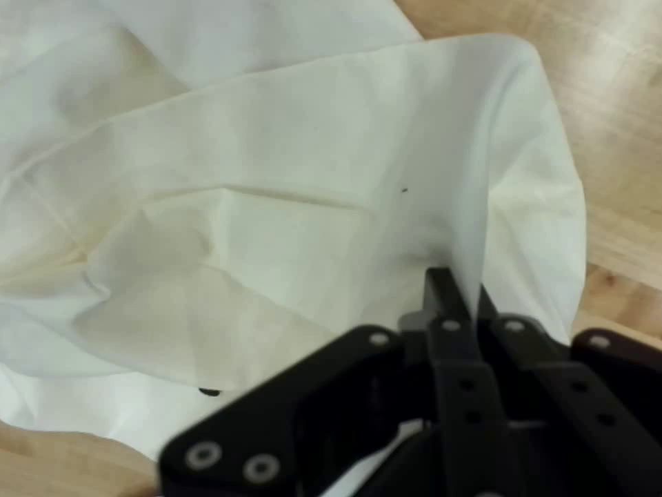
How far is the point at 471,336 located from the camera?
0.120 m

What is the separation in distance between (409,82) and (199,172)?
0.100m

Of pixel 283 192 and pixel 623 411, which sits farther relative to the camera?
pixel 283 192

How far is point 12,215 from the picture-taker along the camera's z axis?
24.5 cm

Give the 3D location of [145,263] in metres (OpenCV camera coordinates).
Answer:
(-0.085, 0.007, 0.240)

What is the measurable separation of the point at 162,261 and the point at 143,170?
1.67 inches

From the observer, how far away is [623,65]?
194 millimetres

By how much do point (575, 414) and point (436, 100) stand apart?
0.430 feet

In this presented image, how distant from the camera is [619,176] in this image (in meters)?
0.216

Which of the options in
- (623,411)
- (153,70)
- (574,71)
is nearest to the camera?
(623,411)

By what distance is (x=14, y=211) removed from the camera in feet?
0.802

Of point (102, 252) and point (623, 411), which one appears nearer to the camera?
point (623, 411)

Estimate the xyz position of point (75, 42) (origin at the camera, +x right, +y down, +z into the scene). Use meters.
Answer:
(-0.106, -0.086, 0.218)

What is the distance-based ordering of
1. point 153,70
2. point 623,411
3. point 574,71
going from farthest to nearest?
point 153,70 > point 574,71 > point 623,411

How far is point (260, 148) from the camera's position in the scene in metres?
0.220

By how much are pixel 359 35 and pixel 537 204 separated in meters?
0.095

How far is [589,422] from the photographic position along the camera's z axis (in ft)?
0.275

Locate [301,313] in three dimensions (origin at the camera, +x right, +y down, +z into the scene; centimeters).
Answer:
(-1.4, 3.0, 23.8)

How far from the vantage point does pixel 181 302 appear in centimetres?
24.7

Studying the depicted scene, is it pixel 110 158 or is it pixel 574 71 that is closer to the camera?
pixel 574 71

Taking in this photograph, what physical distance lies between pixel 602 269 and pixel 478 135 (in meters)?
0.121

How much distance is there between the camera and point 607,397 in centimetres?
9.0

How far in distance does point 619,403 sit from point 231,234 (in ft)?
0.587
